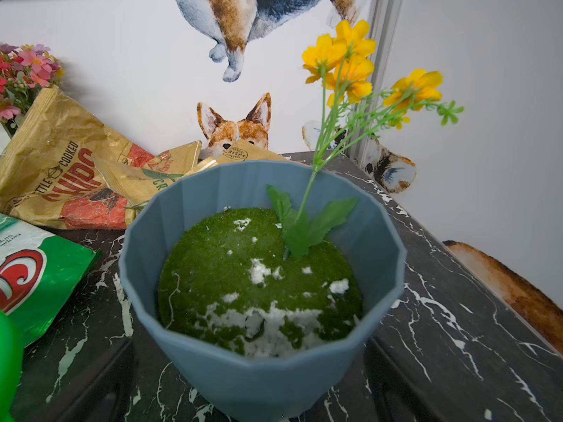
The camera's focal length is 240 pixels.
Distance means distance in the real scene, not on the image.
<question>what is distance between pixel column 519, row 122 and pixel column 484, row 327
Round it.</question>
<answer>20 centimeters</answer>
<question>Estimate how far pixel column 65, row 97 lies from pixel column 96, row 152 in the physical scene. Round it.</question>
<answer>8 centimeters</answer>
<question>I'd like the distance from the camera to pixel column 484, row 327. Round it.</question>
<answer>22 centimeters</answer>
